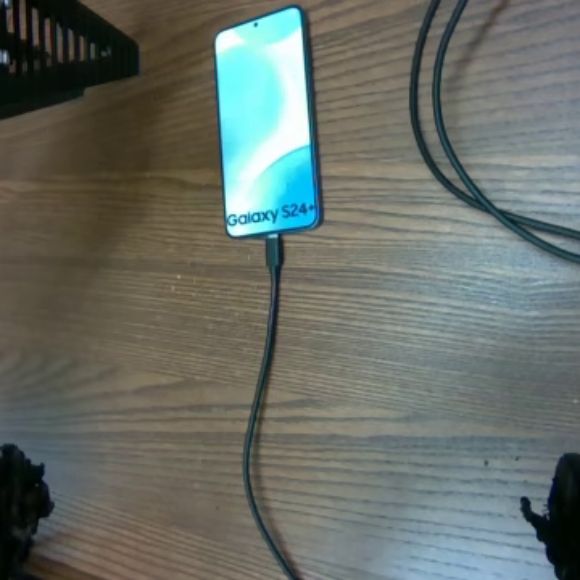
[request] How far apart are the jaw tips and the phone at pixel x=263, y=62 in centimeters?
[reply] Approximately 34.2 centimeters
